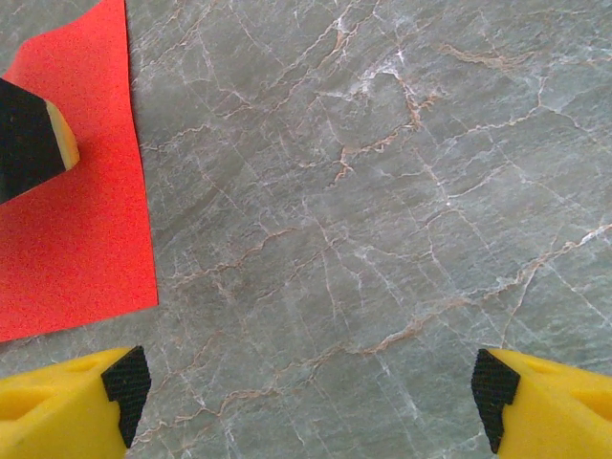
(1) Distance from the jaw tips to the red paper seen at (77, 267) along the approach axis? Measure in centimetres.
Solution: 10.6 cm.
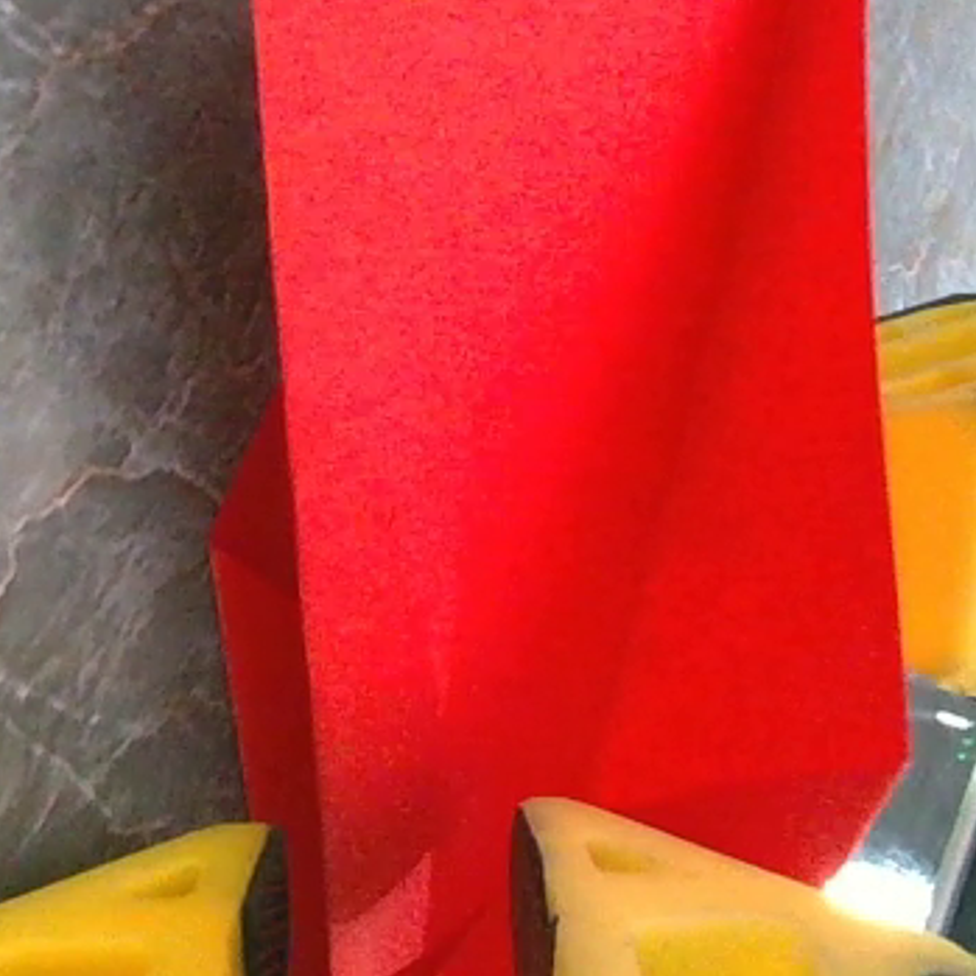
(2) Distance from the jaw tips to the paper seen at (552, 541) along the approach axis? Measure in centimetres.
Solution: 2.5 cm.
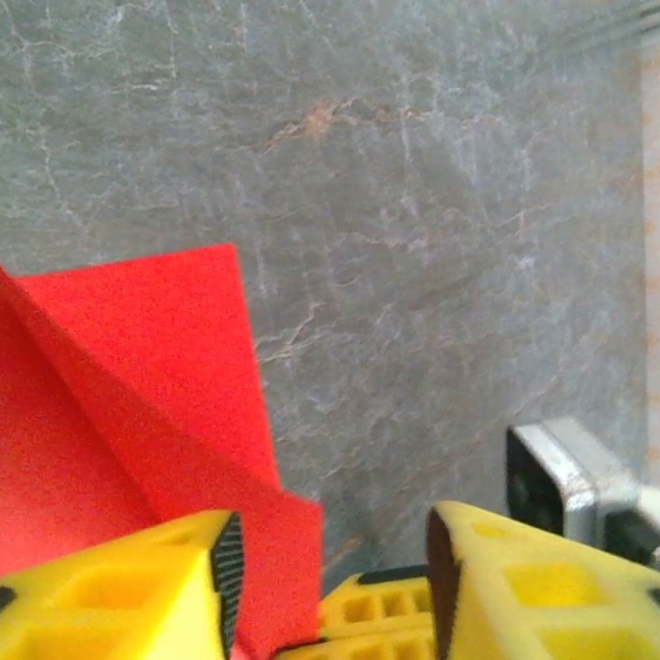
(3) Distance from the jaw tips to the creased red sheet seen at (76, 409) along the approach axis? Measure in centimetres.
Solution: 4.5 cm.
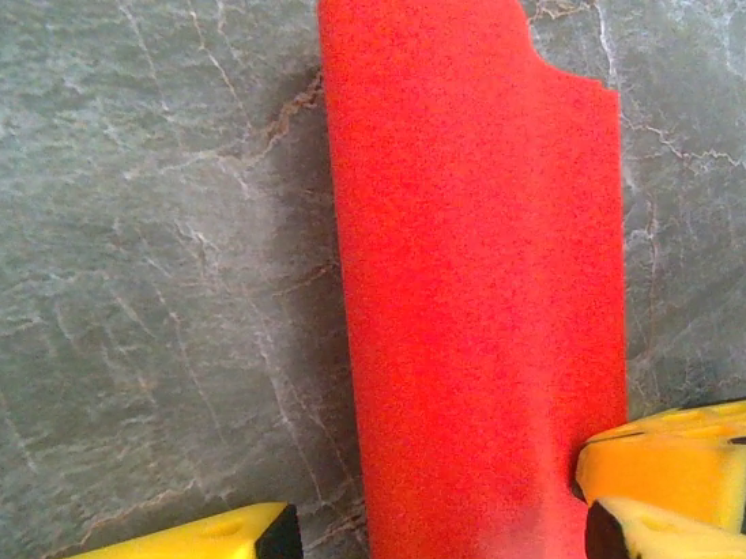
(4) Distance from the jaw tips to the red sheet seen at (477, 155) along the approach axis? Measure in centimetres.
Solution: 2.5 cm.
